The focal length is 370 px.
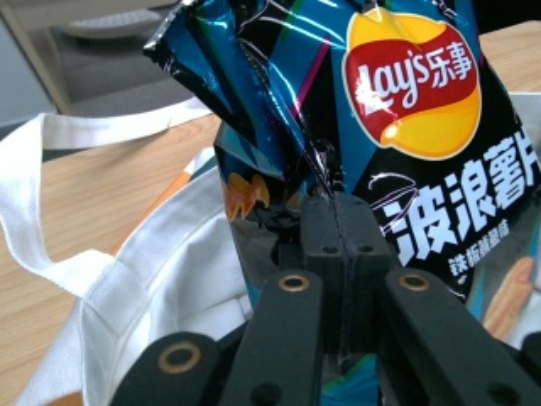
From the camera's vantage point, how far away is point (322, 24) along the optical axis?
105 mm

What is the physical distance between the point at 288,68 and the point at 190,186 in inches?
4.63

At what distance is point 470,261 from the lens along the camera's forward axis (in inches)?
5.13

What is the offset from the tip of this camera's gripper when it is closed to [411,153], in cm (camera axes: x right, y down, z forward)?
(2.9, -2.4, 0.4)

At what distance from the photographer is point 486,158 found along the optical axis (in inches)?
5.21

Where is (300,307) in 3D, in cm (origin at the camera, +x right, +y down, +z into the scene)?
(0.5, 1.8, 6.5)

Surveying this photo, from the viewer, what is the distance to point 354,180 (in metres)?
0.111

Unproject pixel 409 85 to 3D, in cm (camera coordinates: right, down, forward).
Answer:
(4.6, -3.9, 11.8)

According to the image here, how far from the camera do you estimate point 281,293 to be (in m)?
0.068

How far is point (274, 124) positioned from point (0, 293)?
241mm

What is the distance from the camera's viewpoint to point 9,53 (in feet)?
3.437

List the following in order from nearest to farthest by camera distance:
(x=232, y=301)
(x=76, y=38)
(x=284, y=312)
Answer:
(x=284, y=312) < (x=232, y=301) < (x=76, y=38)

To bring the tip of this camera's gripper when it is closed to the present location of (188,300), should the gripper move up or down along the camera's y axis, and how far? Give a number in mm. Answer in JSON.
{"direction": "down", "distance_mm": 45}

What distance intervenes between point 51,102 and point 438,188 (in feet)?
4.450

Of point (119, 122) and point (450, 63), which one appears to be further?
point (119, 122)

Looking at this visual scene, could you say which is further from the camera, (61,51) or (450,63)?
(61,51)

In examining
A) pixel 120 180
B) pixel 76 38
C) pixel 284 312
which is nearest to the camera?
pixel 284 312

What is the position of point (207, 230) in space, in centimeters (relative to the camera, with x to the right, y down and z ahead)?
(-3.6, 1.6, 21.1)

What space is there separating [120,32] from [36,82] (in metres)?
0.522

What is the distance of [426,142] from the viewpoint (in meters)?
0.119

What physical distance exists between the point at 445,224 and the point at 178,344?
9.9 centimetres

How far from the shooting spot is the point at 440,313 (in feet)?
0.201

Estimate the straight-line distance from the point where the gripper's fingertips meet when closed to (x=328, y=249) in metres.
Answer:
0.031

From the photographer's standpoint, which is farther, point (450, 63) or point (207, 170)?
point (207, 170)

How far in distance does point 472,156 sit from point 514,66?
38.1 centimetres

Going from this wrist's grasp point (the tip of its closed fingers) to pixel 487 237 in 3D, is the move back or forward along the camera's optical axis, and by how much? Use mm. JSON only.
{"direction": "forward", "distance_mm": 23}

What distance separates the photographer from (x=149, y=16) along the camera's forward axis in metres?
1.541
